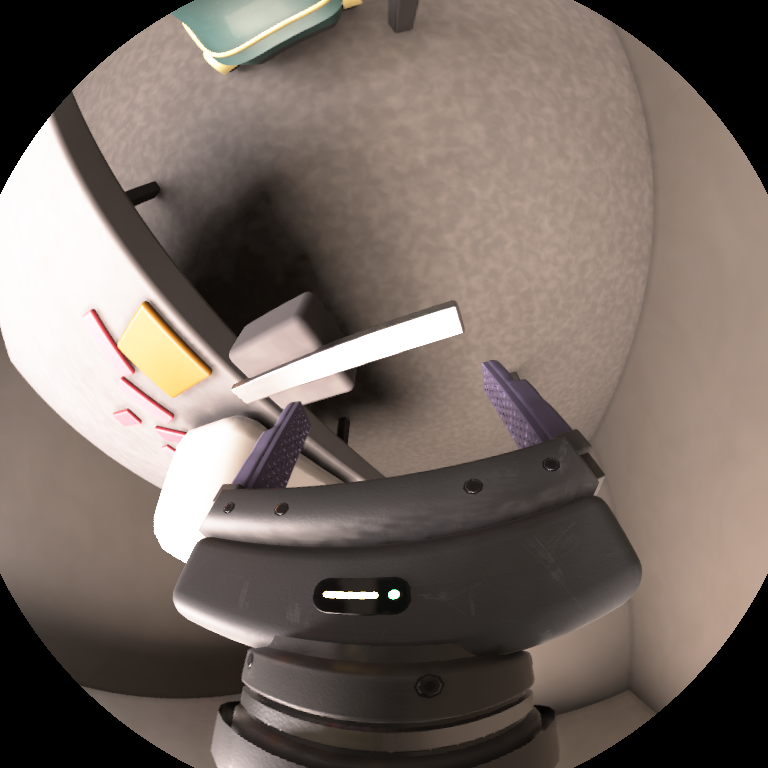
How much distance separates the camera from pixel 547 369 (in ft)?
4.173

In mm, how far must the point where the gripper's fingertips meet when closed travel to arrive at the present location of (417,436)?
1692

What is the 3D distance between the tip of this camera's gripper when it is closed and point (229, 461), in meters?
0.246

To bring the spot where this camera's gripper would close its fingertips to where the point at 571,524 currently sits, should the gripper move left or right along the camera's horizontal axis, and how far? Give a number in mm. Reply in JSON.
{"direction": "right", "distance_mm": 33}

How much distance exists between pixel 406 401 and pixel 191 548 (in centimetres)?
134.5

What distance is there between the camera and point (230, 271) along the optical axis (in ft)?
2.842

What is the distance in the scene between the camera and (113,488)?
107.0cm

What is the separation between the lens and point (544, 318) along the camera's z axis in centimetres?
102.4

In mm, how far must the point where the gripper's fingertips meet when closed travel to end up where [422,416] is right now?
1483

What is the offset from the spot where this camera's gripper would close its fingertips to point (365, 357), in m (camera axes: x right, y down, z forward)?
(-0.018, -0.027, 0.040)

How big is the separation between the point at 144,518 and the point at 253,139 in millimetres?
2533

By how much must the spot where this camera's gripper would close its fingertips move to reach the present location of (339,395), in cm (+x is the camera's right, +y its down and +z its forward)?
(-25.8, 5.8, 130.1)

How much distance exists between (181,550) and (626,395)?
7.280ft

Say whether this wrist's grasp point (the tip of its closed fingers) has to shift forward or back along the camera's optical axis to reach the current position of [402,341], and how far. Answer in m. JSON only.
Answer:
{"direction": "forward", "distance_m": 0.028}

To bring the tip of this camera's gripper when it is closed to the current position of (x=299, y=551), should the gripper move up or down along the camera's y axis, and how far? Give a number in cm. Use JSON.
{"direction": "down", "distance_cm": 3.1}

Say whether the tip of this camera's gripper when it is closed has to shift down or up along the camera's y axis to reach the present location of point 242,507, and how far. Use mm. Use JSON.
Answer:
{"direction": "down", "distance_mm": 30}

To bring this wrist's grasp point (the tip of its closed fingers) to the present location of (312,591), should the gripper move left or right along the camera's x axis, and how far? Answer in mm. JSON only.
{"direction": "left", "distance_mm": 18}

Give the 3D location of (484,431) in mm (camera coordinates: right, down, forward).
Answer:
(728, 344, 1752)

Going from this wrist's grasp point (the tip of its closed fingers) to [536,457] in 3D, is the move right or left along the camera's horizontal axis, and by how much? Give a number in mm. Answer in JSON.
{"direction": "right", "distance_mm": 34}

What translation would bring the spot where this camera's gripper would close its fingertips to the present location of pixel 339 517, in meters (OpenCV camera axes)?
(-0.015, 0.025, -0.097)
